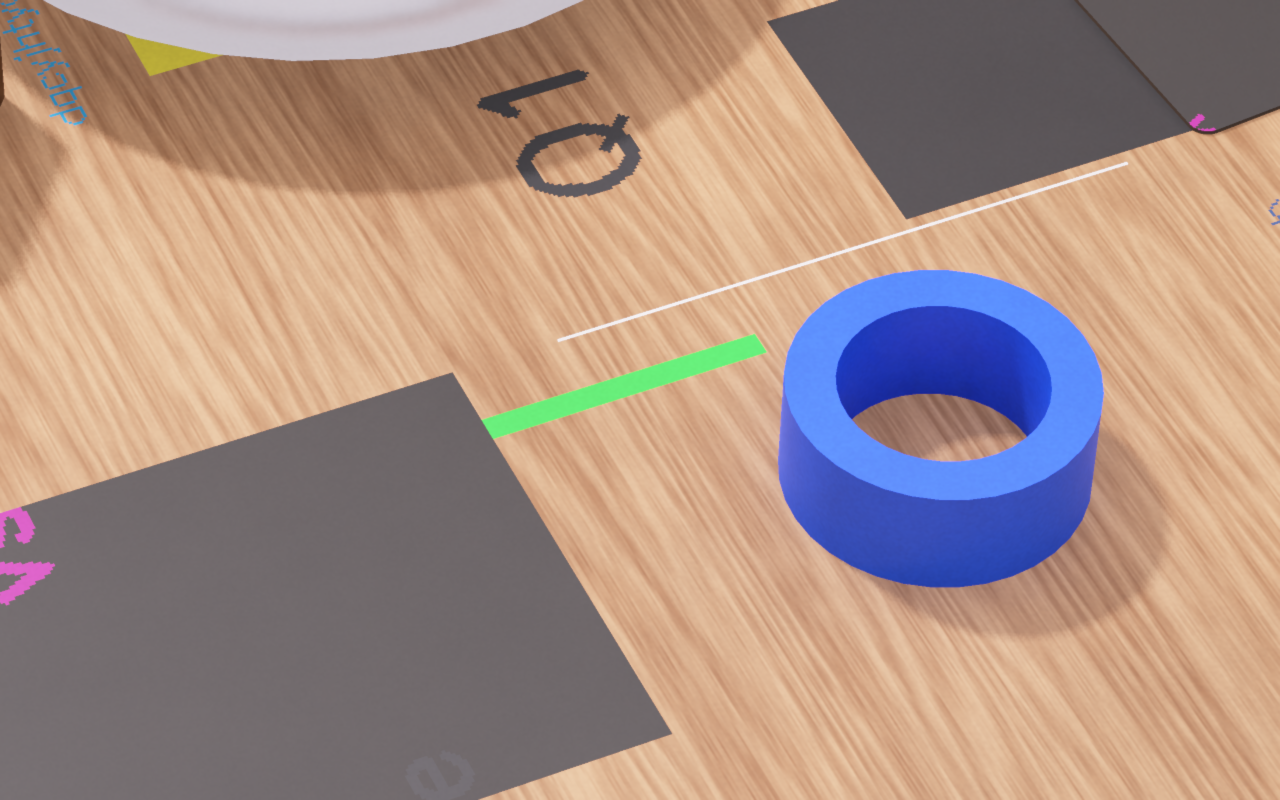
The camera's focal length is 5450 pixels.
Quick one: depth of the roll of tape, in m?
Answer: roughly 0.789 meters
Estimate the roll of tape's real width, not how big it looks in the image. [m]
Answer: roughly 0.046 meters
